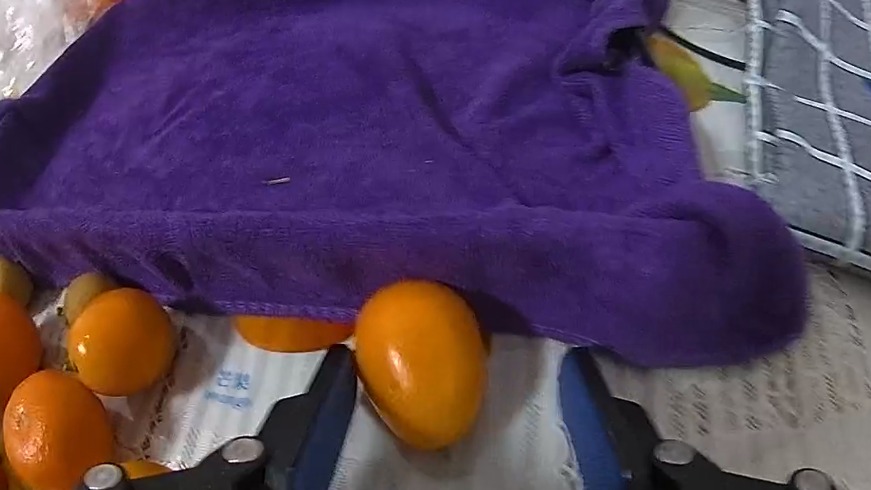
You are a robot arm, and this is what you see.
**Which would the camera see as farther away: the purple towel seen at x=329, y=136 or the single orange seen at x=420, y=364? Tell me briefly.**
Looks like the purple towel.

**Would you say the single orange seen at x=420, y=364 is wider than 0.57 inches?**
Yes.

